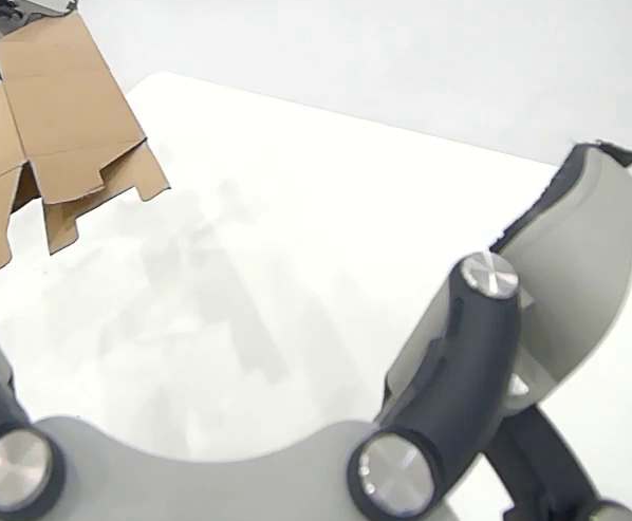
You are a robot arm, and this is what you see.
At what distance from the camera does the spot at (x=197, y=394) appear?
Somewhere near 0.425 meters.
how much behind the carton seen at (x=62, y=113) is the counter seen at (x=370, y=220)
I'd say 0.137 meters.
Range to the spot at (x=45, y=71)?
It's roughly 0.341 meters from the lens.
the depth at the spot at (x=149, y=338)?
About 0.469 meters.
What's the camera depth reading for the spot at (x=29, y=2)?
Estimated at 0.353 meters.
Compared with the spot at (x=537, y=47), is the spot at (x=205, y=212) closer to the camera?
Yes
